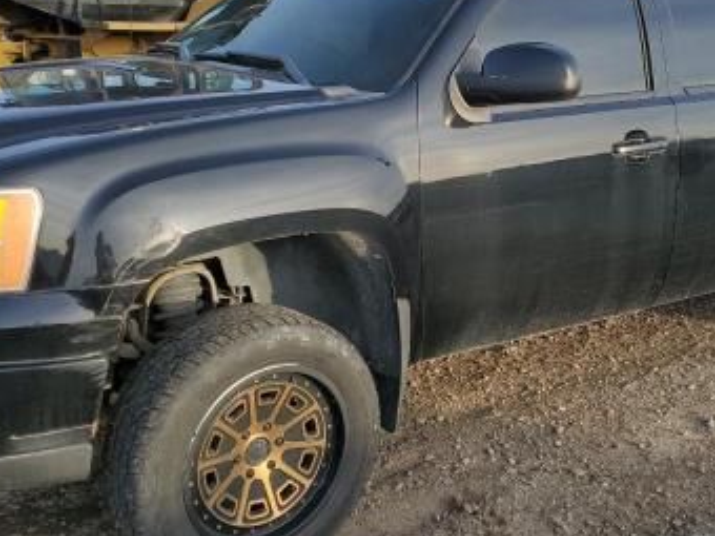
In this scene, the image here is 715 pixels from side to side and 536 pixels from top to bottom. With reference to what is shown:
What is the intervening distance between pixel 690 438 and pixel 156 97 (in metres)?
2.49

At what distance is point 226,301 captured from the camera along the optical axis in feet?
11.2

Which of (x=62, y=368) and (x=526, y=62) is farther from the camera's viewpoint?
(x=526, y=62)

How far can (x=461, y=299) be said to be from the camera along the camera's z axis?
3663mm

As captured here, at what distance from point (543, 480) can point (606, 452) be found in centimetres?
36

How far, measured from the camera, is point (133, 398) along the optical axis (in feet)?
9.97

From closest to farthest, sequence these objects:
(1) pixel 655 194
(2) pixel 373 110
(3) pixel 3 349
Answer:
(3) pixel 3 349 < (2) pixel 373 110 < (1) pixel 655 194

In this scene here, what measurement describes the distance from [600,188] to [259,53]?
53.4 inches

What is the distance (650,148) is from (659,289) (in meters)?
0.63

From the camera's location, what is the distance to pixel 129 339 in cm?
323

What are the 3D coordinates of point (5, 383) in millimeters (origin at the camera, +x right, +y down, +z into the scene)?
(-909, 298, 2832)

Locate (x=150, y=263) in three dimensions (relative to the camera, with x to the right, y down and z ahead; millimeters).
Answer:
(-559, -12, 2930)

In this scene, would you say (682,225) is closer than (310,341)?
No

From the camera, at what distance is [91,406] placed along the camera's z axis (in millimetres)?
2962

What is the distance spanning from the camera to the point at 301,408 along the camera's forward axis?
10.8 feet

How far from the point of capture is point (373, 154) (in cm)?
333

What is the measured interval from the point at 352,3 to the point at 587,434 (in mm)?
1936

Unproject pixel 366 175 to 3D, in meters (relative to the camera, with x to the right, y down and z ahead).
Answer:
(0.03, -0.29, 3.30)

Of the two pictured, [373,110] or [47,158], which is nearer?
[47,158]

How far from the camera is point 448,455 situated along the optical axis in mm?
4101

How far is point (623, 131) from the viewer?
390 cm

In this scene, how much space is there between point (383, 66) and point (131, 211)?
1.11m

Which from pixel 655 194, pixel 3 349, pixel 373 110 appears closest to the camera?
pixel 3 349
